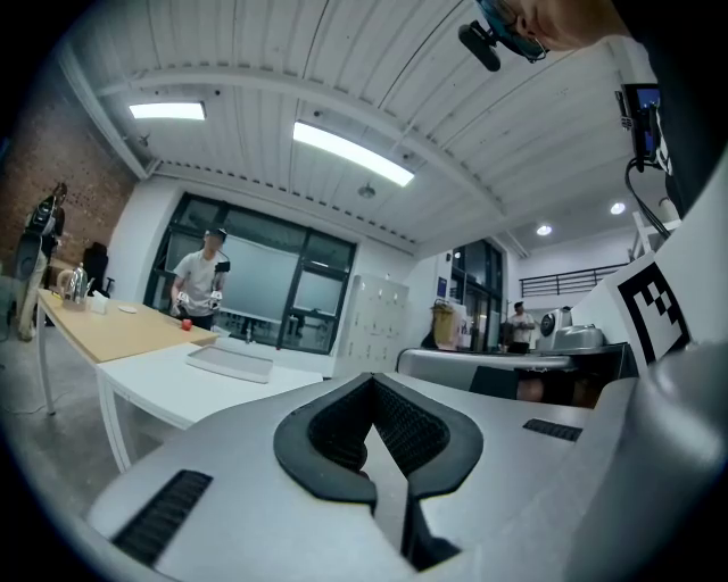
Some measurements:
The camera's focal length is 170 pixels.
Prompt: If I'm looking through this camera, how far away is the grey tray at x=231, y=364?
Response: 62.6 centimetres.

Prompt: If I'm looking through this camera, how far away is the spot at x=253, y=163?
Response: 185.9 centimetres.

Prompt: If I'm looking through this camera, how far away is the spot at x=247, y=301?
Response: 249.4 centimetres.

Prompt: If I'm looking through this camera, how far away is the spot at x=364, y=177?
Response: 201.7 centimetres.

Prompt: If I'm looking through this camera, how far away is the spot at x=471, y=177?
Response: 153.1 centimetres.

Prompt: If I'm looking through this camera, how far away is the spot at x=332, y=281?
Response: 317.1 centimetres.

